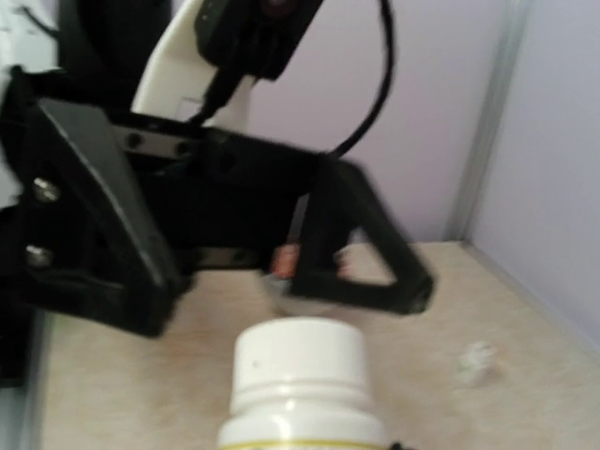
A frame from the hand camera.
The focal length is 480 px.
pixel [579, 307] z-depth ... 68.1 cm.
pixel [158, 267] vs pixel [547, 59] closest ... Pixel [158, 267].
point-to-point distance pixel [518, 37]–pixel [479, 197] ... 31.2 cm.
